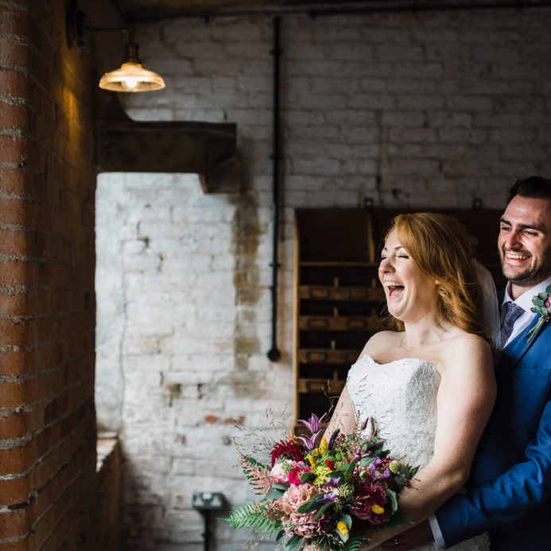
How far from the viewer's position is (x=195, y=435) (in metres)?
4.36

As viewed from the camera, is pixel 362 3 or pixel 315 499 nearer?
pixel 315 499

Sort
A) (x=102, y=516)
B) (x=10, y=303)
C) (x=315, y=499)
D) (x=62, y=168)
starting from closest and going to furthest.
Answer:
(x=315, y=499) → (x=10, y=303) → (x=62, y=168) → (x=102, y=516)

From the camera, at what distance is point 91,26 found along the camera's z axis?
3.61 metres

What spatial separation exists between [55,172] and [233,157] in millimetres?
1389

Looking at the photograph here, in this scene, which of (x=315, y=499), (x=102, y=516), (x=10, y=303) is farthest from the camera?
(x=102, y=516)

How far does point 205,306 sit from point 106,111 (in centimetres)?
126

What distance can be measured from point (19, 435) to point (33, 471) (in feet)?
0.64

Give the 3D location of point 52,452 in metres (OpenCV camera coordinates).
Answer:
(-0.78, 0.62, 2.66)

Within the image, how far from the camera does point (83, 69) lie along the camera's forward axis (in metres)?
3.30

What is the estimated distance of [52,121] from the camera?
269 cm

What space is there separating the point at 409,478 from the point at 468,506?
22 centimetres

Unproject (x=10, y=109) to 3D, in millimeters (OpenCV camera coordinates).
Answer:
(-767, -481, 2217)

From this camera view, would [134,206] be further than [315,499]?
Yes

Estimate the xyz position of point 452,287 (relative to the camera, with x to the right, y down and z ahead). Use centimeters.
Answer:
(53, 4, 231)

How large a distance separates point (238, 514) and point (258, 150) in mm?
2719

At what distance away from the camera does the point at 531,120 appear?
4386mm

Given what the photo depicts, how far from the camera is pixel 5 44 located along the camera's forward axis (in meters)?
2.21

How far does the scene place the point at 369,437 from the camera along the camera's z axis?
218 cm

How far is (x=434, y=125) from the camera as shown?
14.4 ft

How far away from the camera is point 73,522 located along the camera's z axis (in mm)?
3043

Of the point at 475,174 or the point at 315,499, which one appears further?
the point at 475,174

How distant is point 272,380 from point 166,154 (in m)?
1.45
